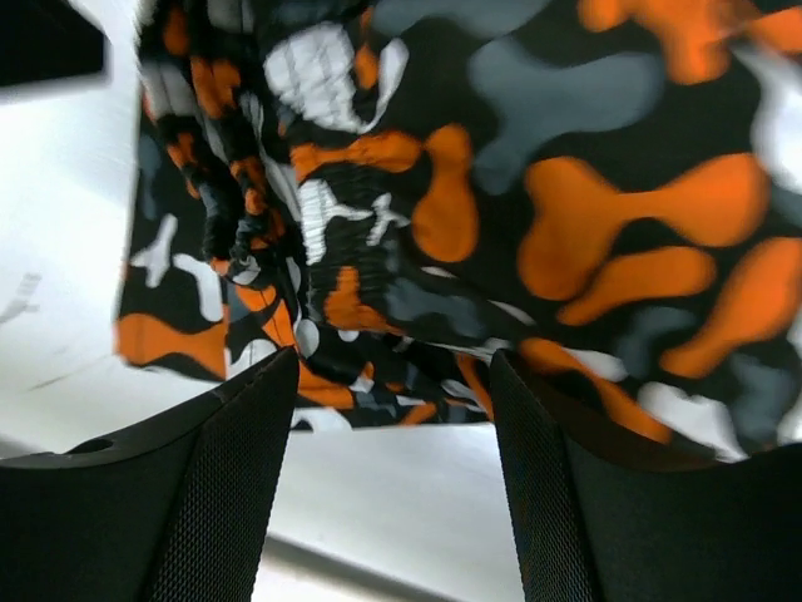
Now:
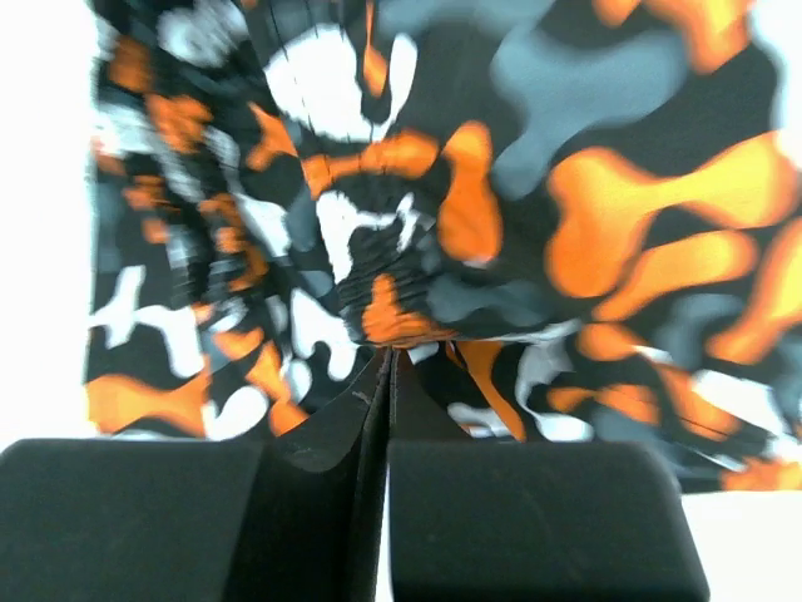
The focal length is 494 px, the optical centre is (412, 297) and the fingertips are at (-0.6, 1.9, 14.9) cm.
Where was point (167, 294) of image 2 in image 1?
[196, 245]
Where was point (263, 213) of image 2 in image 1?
[284, 179]
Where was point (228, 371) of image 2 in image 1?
[245, 323]
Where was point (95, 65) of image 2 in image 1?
[137, 28]
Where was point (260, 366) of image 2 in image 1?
[275, 320]
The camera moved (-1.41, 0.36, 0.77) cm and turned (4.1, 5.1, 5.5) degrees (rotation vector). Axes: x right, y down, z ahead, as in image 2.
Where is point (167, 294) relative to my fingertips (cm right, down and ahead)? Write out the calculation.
Match in image 1: (196, 245)
Lens distortion: small
Without the rotation = (196, 245) rotated by (-4.1, -5.1, -5.5) degrees = (140, 303)
Shift in x = 140 - 167 = -27 px
Pixels from centre = 140 - 412 = -272 px
Depth = (focal length * move right - pixels from centre * move ahead) / shift = (494 * (-1.41) - (-272) * 0.77) / (-27) = (-696.54 - (-209.44)) / (-27) = -487.1 / (-27) = 18.0 cm
Right of the camera = (x - centre x) * depth / focal length = (167 - 412) * 18.0 / 494 = -8.9 cm
Down from the camera = (y - centre y) * depth / focal length = (294 - 297) * 18.0 / 494 = -0.1 cm
From the fingertips = (right, down, depth) - fingertips = (-8.9, -0.1, 18.0) - (-0.6, 1.9, 14.9) = (-8.3, -2.0, 3.1) cm
Between the fingers? no
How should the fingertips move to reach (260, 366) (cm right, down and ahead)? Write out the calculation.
Match in image 1: (275, 320)
Lens distortion: small
Without the rotation = (275, 320) rotated by (-4.1, -5.1, -5.5) degrees = (230, 372)
Shift in x = 230 - 260 = -30 px
Pixels from centre = 230 - 412 = -182 px
Depth = (focal length * move right - pixels from centre * move ahead) / shift = (494 * (-1.41) - (-182) * 0.77) / (-30) = (-696.54 - (-140.14)) / (-30) = -556.4 / (-30) = 18.5 cm
Right of the camera = (x - centre x) * depth / focal length = (260 - 412) * 18.5 / 494 = -5.7 cm
Down from the camera = (y - centre y) * depth / focal length = (366 - 297) * 18.5 / 494 = 2.6 cm
From the fingertips = (right, down, depth) - fingertips = (-5.7, 2.6, 18.5) - (-0.6, 1.9, 14.9) = (-5.1, 0.7, 3.6) cm
Between the fingers? no
